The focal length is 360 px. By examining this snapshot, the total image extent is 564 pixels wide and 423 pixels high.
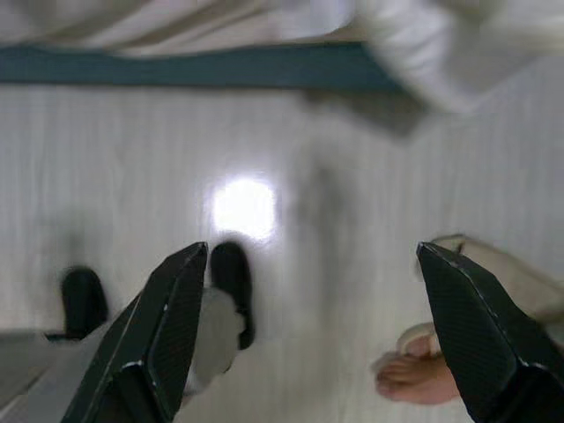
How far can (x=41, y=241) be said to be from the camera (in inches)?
24.43

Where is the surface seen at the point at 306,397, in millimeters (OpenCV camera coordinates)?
(40, 350, 648)

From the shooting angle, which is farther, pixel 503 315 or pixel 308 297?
pixel 308 297

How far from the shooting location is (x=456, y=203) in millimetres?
648

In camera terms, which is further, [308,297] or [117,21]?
[308,297]

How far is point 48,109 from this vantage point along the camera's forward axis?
0.611 meters

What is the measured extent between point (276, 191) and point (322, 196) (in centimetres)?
8.3

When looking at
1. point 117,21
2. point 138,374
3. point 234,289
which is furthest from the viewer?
point 234,289

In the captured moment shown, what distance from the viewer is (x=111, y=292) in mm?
625

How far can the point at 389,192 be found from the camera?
2.114ft

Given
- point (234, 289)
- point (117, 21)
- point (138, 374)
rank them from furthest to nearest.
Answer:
point (234, 289)
point (117, 21)
point (138, 374)

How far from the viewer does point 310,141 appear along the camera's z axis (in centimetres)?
62.6

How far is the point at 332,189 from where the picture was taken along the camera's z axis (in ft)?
2.068

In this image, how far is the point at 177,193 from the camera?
2.045ft

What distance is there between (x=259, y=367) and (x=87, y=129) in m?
0.516

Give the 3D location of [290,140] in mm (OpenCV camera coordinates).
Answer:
(11, -114, 625)

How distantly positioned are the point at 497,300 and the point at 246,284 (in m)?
0.571

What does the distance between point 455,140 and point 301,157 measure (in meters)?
0.281

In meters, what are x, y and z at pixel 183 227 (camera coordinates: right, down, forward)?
(-0.175, 0.038, 0.625)

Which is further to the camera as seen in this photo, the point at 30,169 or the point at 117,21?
the point at 30,169

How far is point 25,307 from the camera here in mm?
618

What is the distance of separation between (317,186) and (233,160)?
0.502 feet

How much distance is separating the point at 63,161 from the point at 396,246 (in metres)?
0.605
